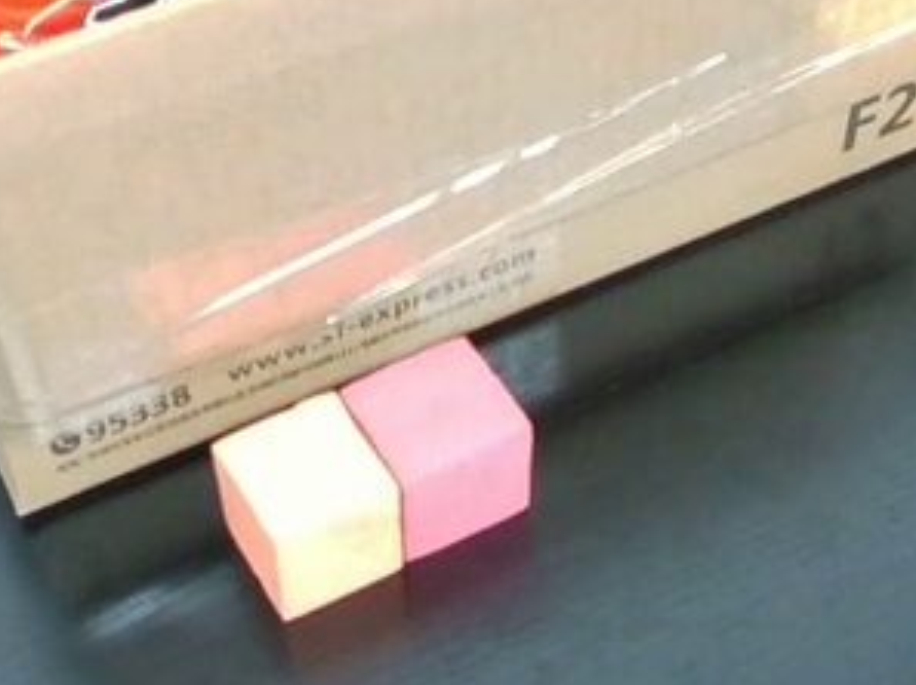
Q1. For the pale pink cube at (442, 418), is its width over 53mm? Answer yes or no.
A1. No

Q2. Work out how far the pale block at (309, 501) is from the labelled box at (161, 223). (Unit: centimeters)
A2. About 7.9cm apart.

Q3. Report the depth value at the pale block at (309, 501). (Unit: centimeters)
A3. I'd estimate 46.3cm.

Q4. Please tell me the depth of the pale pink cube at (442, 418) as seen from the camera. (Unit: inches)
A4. Around 18.9in.

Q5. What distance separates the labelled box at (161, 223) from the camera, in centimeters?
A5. Approximately 44.0cm.

